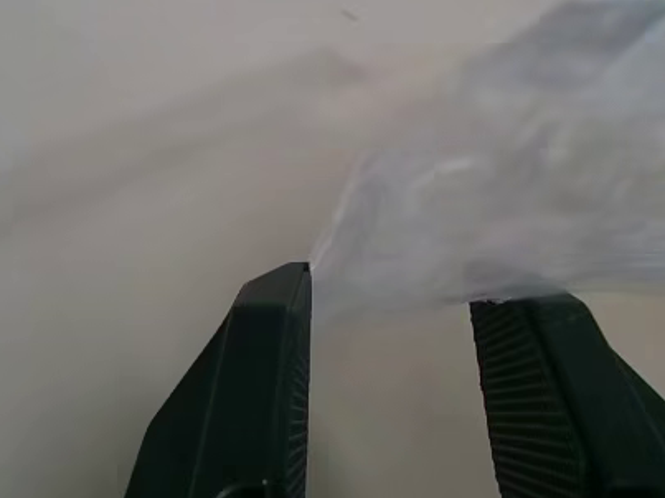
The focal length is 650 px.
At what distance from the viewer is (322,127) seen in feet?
0.681

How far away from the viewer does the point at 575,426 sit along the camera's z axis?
64mm

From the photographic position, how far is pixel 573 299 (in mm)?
79

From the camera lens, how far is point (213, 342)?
7.5 cm

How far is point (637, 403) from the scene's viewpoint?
6.6 centimetres

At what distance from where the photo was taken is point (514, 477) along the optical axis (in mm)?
76

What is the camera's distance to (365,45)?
0.852 ft
